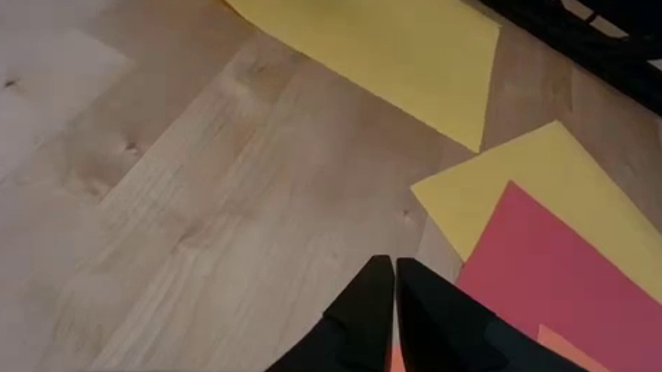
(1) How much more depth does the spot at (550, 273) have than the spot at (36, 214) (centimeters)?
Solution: approx. 10.5 centimetres
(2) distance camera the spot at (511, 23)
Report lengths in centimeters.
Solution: approx. 54.4 centimetres
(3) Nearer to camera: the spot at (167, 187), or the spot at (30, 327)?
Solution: the spot at (30, 327)
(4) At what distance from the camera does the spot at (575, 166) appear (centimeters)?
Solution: approx. 42.5 centimetres
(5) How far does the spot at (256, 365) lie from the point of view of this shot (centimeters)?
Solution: approx. 22.3 centimetres
